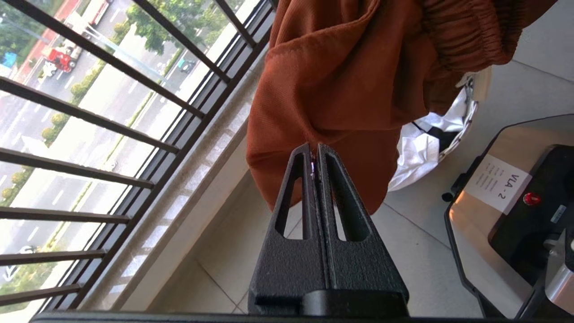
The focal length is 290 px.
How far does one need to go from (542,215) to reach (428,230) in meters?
0.334

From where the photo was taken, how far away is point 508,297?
56.3 cm

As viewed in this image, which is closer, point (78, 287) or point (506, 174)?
point (506, 174)

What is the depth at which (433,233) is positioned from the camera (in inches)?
34.62

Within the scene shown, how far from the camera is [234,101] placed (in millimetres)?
939

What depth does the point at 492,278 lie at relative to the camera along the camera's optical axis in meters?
0.585

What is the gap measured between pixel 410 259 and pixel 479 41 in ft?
2.833

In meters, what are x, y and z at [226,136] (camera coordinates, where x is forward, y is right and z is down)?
(0.929, -0.197, -0.094)

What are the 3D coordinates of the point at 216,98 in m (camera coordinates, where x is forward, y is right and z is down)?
(0.909, -0.224, -0.210)

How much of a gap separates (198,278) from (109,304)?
12.07 inches

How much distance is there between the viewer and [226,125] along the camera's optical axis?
0.933 metres

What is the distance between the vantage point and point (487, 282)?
0.589m

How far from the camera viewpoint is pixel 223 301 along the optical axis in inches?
42.27

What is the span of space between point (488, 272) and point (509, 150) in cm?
27.0

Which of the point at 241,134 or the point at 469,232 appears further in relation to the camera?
the point at 241,134

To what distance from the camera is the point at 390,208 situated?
97.0 cm

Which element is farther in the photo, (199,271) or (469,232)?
(199,271)

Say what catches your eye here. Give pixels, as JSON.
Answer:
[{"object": "garment", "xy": [349, 80]}, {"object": "laundry basket", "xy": [469, 112]}]
